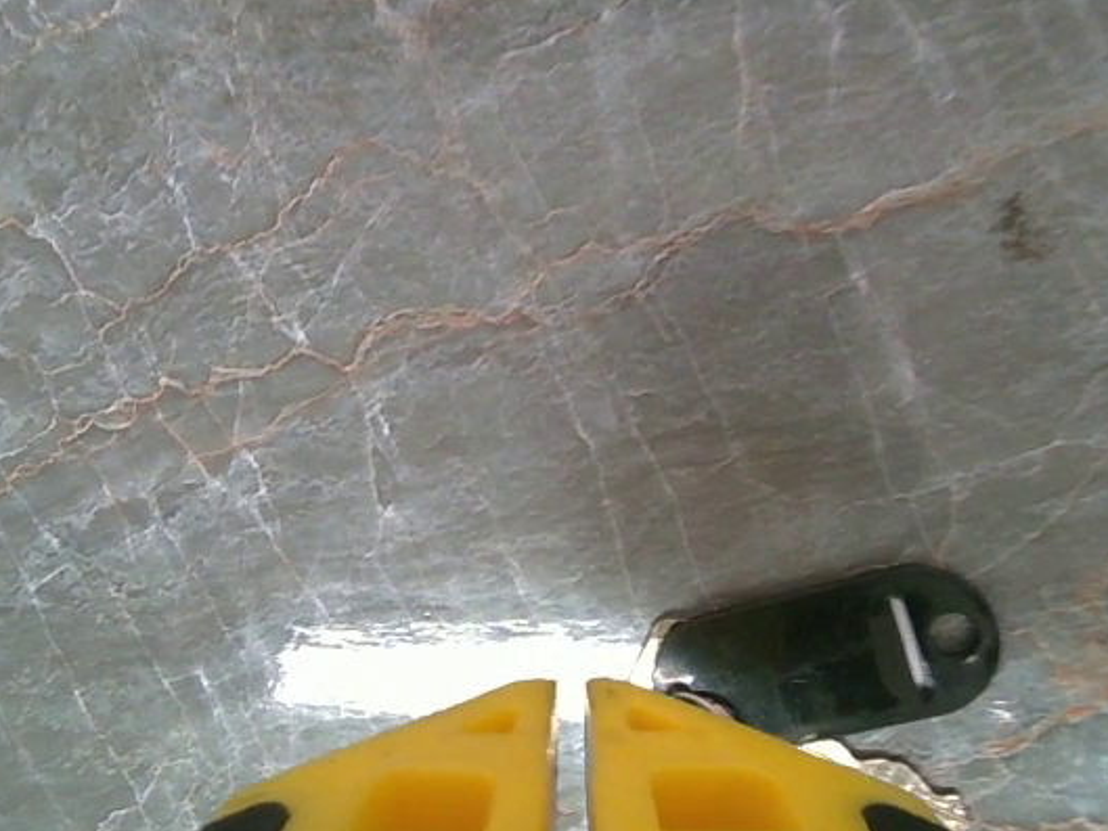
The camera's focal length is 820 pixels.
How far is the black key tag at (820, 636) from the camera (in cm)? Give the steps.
Real span ≈ 2.3 cm
Endpoints: (810, 582), (841, 736)
Span in pixels = √((841 - 810)² + (736 - 582)²) = 157 px
Depth = focal length × real span / span in pixels = 820 × 2.3 / 157 = 12.0 cm
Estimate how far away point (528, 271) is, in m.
0.118
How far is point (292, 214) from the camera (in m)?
0.124
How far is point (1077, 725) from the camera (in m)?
0.113
